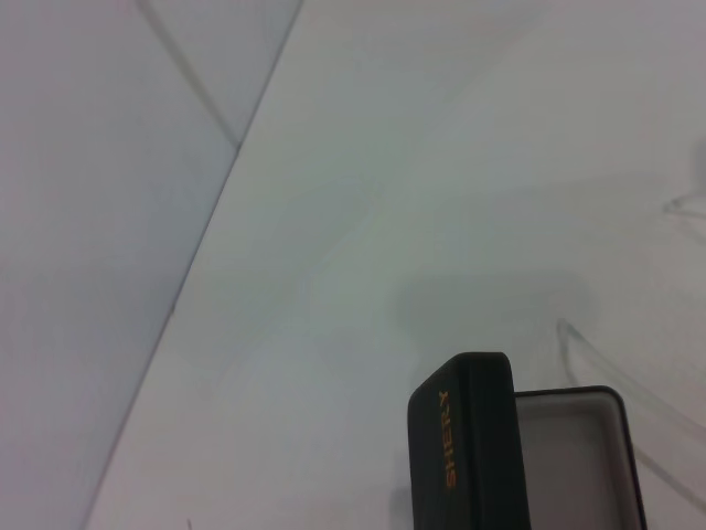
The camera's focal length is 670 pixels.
How far away does the point at (x=32, y=321) sit from the point where this was shot? [inches] Round it.
14
So which is further, the point at (x=424, y=117) or the point at (x=531, y=278)?
point at (x=424, y=117)
Could you figure out which of the point at (x=62, y=493) and the point at (x=487, y=178) is farther away?
point at (x=487, y=178)
